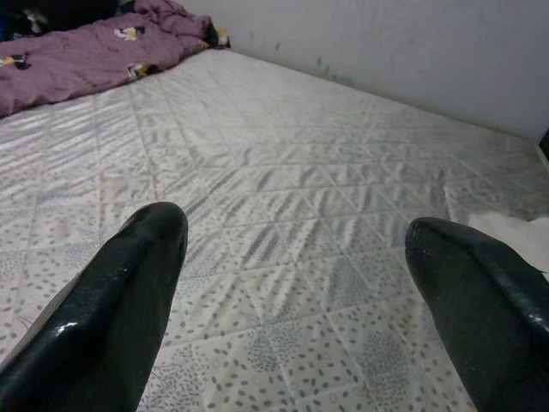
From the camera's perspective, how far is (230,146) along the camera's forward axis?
840 millimetres

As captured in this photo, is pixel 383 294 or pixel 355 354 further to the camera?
pixel 383 294

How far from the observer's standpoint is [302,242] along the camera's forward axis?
0.62 m

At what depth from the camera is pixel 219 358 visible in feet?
1.40

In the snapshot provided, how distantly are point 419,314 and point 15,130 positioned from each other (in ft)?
2.92

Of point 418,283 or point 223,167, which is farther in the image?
point 223,167

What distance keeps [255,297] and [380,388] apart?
0.20 m

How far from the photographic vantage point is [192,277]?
0.52 metres

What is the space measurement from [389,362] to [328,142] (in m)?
0.61

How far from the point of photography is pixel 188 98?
1.02 meters

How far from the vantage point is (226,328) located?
0.46 meters

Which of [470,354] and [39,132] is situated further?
[39,132]

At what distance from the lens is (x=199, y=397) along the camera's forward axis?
38.8cm

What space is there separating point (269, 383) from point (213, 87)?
3.118 feet

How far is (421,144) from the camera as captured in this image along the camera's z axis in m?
1.05

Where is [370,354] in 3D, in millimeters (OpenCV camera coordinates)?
(126, 200, 469)

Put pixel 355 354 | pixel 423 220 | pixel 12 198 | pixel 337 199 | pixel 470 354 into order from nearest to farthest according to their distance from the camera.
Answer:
pixel 470 354, pixel 423 220, pixel 355 354, pixel 12 198, pixel 337 199

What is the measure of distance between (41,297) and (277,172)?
1.616ft

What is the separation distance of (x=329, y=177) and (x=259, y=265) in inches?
13.11

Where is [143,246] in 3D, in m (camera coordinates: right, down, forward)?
(-0.028, 0.008, 0.073)

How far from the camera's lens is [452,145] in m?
1.08

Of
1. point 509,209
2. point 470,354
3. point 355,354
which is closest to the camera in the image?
point 470,354

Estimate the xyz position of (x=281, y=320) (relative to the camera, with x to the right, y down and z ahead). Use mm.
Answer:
(6, 159, 484)
